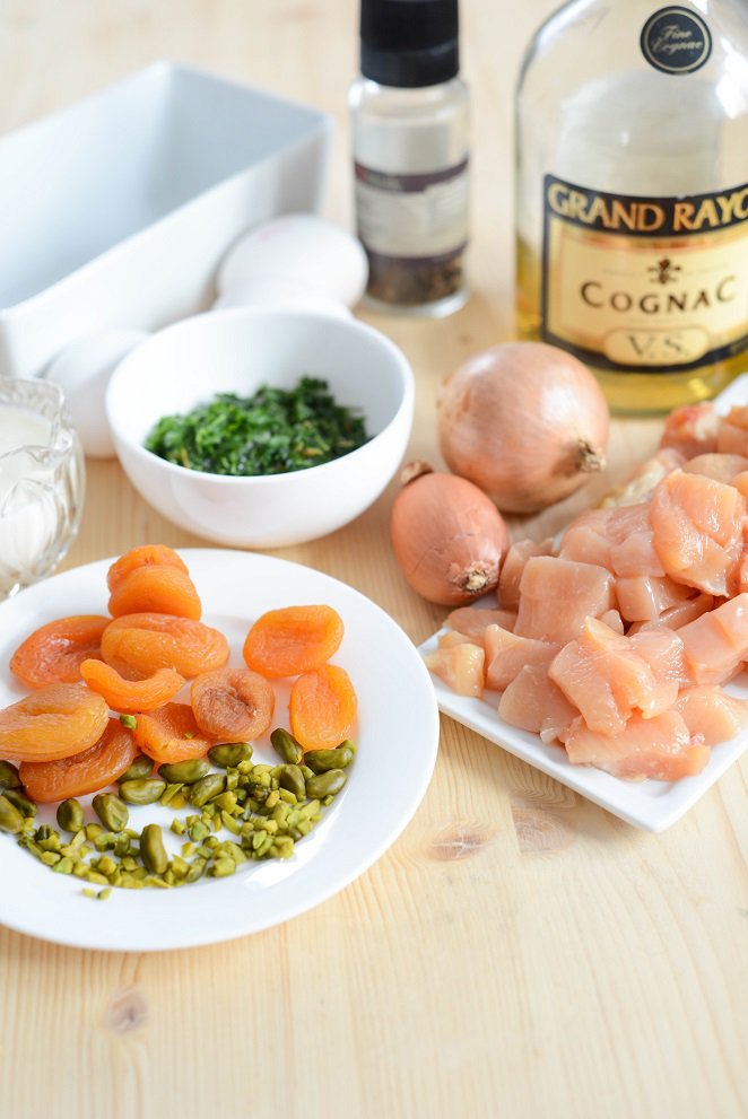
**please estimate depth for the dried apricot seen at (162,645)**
62.2 centimetres from the camera.

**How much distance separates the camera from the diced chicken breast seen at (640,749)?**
Its depth is about 59.8 centimetres.

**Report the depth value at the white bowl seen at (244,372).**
About 75.1 centimetres.

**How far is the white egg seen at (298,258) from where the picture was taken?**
Maybe 79.4 centimetres.

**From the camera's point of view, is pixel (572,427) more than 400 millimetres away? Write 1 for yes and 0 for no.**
1

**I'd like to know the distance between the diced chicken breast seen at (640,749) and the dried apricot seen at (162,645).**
About 15.7 centimetres apart.

